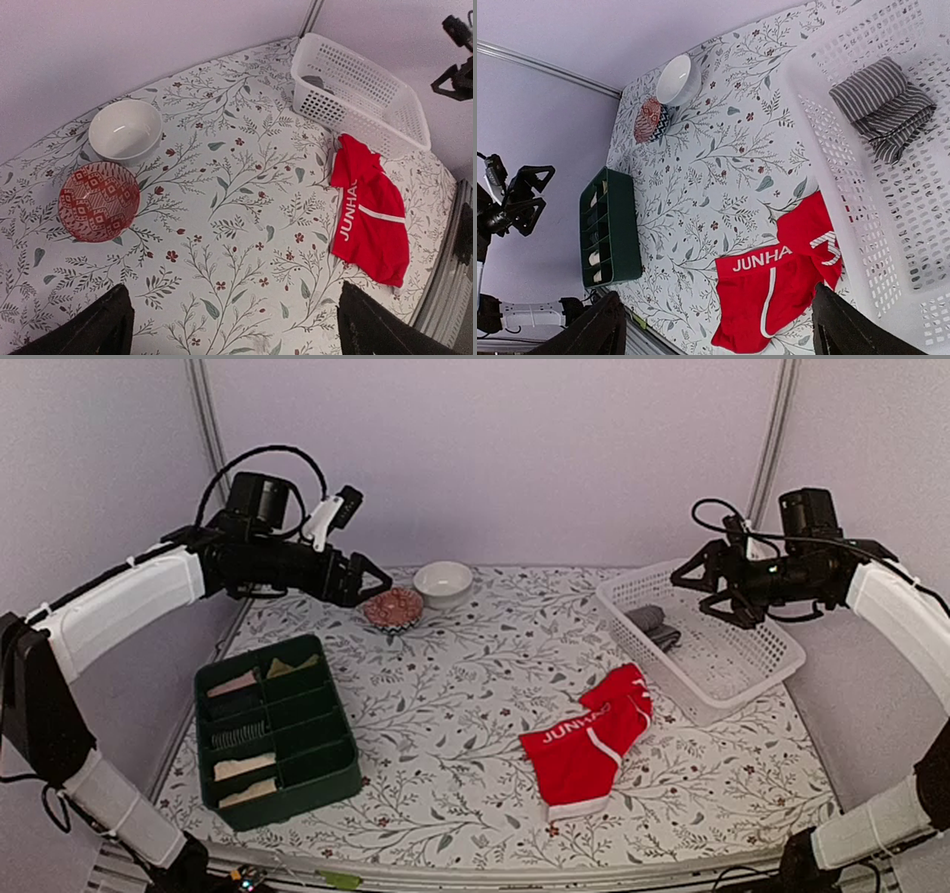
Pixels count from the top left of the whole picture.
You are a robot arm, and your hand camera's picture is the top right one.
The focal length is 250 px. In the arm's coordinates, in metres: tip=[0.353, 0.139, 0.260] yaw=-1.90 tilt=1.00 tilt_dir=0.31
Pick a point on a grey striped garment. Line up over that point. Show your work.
Grey striped garment: pixel (882, 107)
Going straight down, the gripper lands at: (854, 259)
Offset right in the picture ≈ 0.073 m
Offset up in the picture ≈ 0.171 m
Picture right, in the arm's axes = (cos(yaw), sin(yaw)) = (cos(-1.90), sin(-1.90)) = (-0.323, -0.946)
Picture up, in the arm's axes = (-sin(yaw), cos(yaw)) = (0.946, -0.323)
Move = offset right × picture right + offset up × picture up = 0.073 × (-0.323, -0.946) + 0.171 × (0.946, -0.323) = (0.138, -0.124) m
Target = tip + move = (0.353, 0.139) + (0.138, -0.124) = (0.491, 0.015) m
Length of the move = √(0.138² + (-0.124)²) = 0.186 m
Lined up to begin with (within 0.02 m)? 0.186 ≥ 0.02, so no
